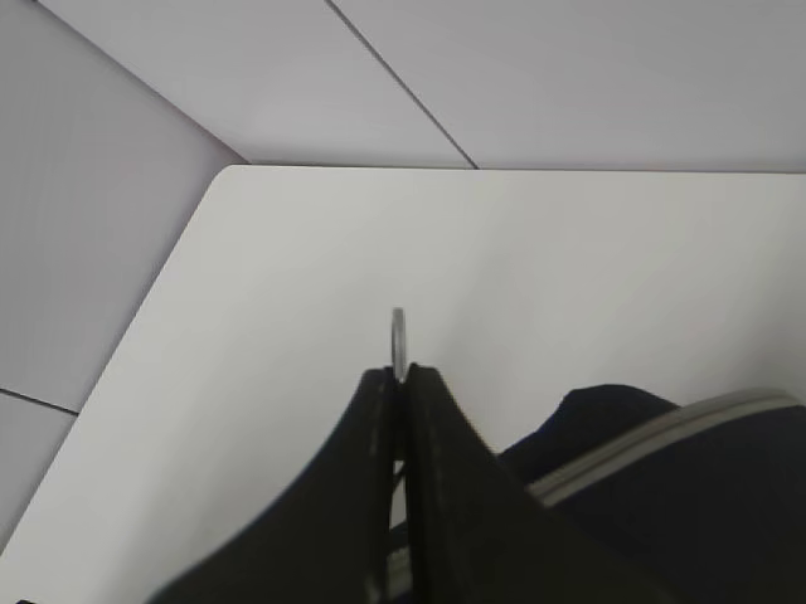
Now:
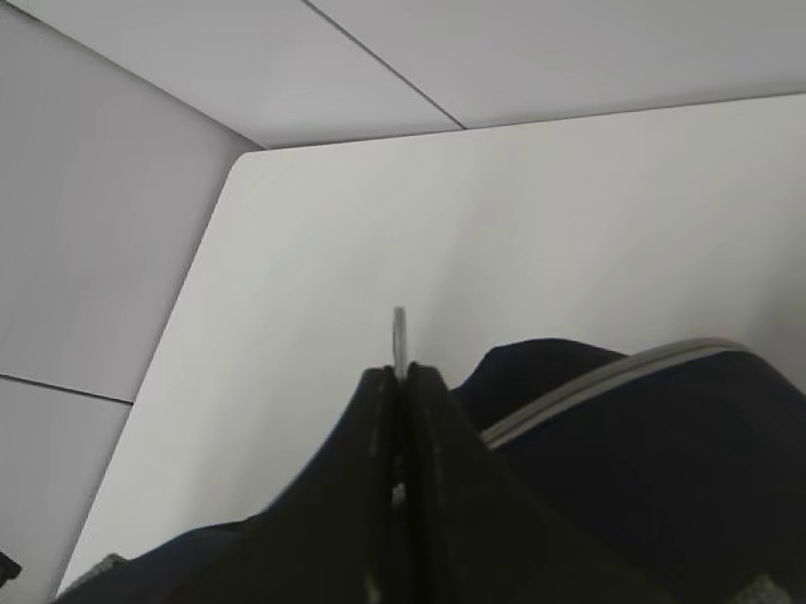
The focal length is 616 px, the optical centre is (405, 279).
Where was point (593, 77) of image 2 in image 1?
[627, 133]
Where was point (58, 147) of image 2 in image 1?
[36, 135]
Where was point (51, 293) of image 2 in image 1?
[6, 287]
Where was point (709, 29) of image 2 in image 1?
[757, 102]
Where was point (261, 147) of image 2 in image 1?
[247, 162]
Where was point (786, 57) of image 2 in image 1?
out of view
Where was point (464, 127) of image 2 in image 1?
[477, 167]
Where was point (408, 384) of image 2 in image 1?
on the gripper
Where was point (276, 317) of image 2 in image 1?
[256, 336]
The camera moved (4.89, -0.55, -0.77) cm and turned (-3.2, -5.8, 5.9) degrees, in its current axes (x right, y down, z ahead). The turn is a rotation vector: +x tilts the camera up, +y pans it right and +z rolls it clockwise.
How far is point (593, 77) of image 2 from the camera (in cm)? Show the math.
In image 1: (627, 133)
Lens distortion: small
Corrected for the turn = (627, 133) rotated by (3.2, 5.8, -5.9) degrees = (685, 62)
Disparity in x = 685 - 593 = 92 px
Pixels from centre = 685 - 405 = 280 px
Depth = (focal length × move right - pixels from centre × move ahead) / disparity = (616 × 4.89 - 280 × (-0.77)) / 92 = (3012.24 - (-215.6)) / 92 = 3227.84 / 92 = 35.1 cm
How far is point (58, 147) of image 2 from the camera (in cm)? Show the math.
In image 1: (36, 135)
Lens distortion: small
Corrected for the turn = (36, 135) rotated by (3.2, 5.8, -5.9) degrees = (98, 141)
Disparity in x = 98 - 58 = 40 px
Pixels from centre = 98 - 405 = -307 px
Depth = (focal length × move right - pixels from centre × move ahead) / disparity = (616 × 4.89 - (-307) × (-0.77)) / 40 = (3012.24 - 236.39) / 40 = 2775.85 / 40 = 69.4 cm
